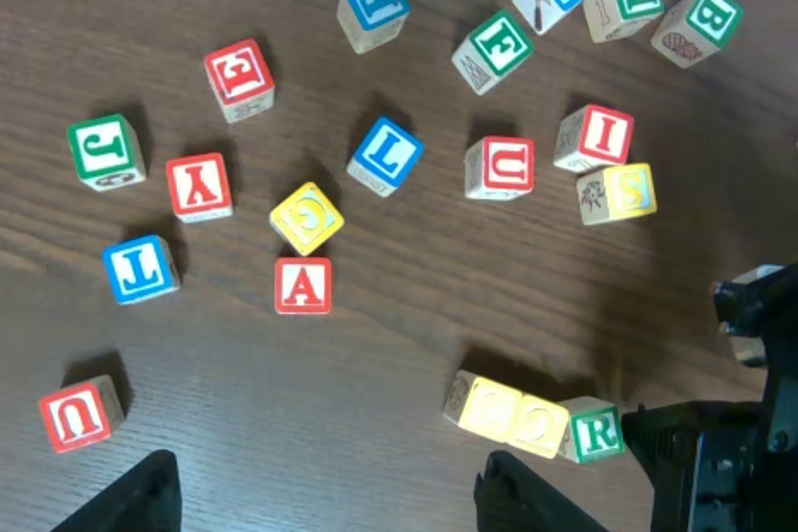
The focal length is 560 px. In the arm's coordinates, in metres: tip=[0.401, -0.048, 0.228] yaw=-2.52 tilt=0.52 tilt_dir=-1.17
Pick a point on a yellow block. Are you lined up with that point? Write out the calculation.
Yellow block: at (308, 218)
Going straight down, the gripper lands at: (271, 360)
Error right in the picture ~ 0.018 m
Error up in the picture ~ 0.080 m
Picture right, in the arm's axes = (cos(yaw), sin(yaw)) = (cos(-2.52), sin(-2.52)) = (-0.813, -0.582)
Picture up, in the arm's axes = (-sin(yaw), cos(yaw)) = (0.582, -0.813)
Move = error right * picture right + error up * picture up = 0.018 * (-0.813, -0.582) + 0.080 * (0.582, -0.813) = (0.032, -0.076) m
Target = tip + move = (0.401, -0.048) + (0.032, -0.076) = (0.433, -0.124) m
Distance to move = sqrt(0.032**2 + (-0.076)**2) = 0.082 m
Lined up (within 0.02 m)? 0.082 >= 0.02, so no
